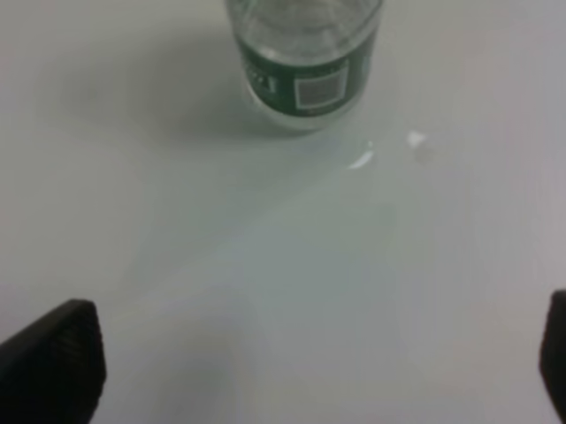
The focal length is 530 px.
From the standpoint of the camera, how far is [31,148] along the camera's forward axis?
25.1 cm

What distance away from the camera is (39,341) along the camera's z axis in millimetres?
104

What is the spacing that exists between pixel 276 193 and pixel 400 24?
0.10 meters

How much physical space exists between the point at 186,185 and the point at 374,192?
0.09 meters

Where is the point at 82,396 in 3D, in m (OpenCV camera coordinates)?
(-0.045, 0.039, 0.118)

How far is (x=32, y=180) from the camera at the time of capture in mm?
248

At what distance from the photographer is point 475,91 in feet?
0.81

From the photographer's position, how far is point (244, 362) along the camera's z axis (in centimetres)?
22.5

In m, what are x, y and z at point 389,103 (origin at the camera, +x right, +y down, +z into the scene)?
(0.046, -0.050, 0.244)

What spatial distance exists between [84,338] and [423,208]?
157 mm

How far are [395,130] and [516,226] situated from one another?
66 mm

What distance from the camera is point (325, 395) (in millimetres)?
219

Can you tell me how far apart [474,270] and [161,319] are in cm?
13.4

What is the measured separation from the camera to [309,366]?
0.730 ft

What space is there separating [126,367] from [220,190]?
85mm

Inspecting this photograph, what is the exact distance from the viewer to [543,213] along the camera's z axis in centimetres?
23.0

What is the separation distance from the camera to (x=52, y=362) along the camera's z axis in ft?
0.35

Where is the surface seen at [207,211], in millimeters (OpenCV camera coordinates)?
(-36, -1, 240)
